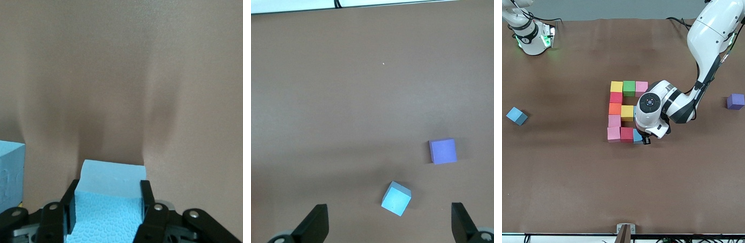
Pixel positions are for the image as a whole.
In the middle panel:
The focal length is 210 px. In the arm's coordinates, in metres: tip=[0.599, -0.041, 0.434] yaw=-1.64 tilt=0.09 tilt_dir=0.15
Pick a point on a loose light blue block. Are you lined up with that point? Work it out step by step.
Loose light blue block: pixel (395, 198)
Going straight down, the gripper lands at: (401, 146)
Gap right in the image ≈ -0.017 m
Gap up in the image ≈ -0.132 m
Image right, in the arm's axes = (cos(yaw), sin(yaw)) = (cos(-1.64), sin(-1.64)) = (-0.069, -0.998)
Image up, in the arm's axes = (-sin(yaw), cos(yaw)) = (0.998, -0.069)
Move = gap right · image right + gap up · image up = -0.017 · (-0.069, -0.998) + (-0.132) · (0.998, -0.069) = (-0.131, 0.026) m
Target = tip + move = (0.599, -0.041) + (-0.131, 0.026) = (0.468, -0.015) m
Length of the move = √((-0.131)² + 0.026²) = 0.134 m
Lined up (within 0.02 m)? 0.134 ≥ 0.02, so no
